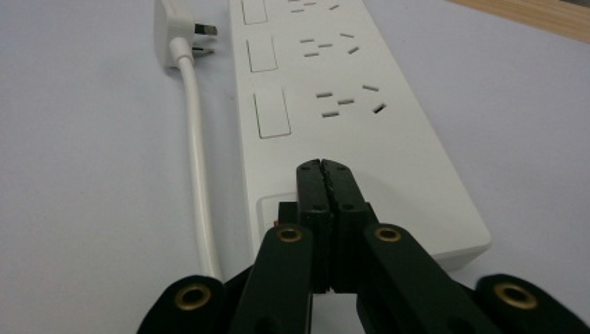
### I need to know: is the point at (98, 118) over 40 centimetres from the camera? (yes/no)
No.

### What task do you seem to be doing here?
reaching toward a power strip, perhaps to handle it or its plug

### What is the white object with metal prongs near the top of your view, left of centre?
an electrical plug

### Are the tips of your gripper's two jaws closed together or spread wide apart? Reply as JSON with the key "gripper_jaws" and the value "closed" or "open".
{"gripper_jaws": "closed"}

### depth from camera for the power strip at (388, 152)
12.6 centimetres.

### distance the power strip at (388, 152) and the plug at (177, 32)
13.7 centimetres.

### I'm trying to figure out if the plug at (177, 32) or the point at (457, 258) is closer to the camera. Which?
The point at (457, 258).

